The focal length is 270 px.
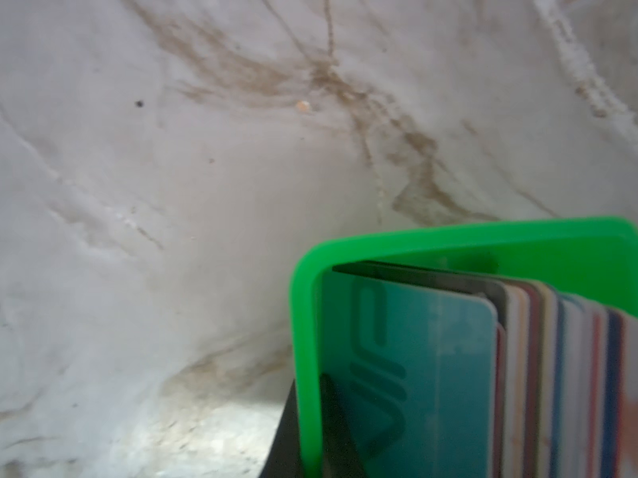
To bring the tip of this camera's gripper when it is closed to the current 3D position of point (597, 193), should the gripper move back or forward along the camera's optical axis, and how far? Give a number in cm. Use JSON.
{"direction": "forward", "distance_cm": 1.8}

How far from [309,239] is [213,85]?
0.225 feet

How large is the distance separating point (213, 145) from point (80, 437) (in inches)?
4.72

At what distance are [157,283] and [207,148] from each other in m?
0.054

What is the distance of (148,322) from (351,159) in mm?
100

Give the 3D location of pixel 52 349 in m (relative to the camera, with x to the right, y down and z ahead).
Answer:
(-0.105, 0.041, 0.103)

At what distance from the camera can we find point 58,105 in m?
0.102

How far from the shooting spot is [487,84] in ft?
0.360

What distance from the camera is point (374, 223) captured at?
10.8cm

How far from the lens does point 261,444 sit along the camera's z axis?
0.352 feet

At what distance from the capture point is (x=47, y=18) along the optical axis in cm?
10.1

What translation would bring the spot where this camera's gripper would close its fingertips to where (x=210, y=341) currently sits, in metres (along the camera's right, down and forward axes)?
(-0.040, -0.011, 0.011)

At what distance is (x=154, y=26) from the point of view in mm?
103

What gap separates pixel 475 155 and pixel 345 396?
99mm

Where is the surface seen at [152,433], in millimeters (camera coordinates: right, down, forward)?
(-66, 72, 105)

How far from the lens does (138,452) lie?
105mm

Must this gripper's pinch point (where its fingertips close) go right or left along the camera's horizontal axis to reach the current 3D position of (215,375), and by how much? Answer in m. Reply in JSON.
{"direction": "left", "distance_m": 0.038}

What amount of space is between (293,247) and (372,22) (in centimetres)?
9.0

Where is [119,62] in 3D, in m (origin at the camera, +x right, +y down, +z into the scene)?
(-0.078, -0.065, 0.103)

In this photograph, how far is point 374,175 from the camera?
0.354 feet

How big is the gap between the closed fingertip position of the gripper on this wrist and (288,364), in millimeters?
16

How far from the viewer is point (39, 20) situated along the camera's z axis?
0.101m
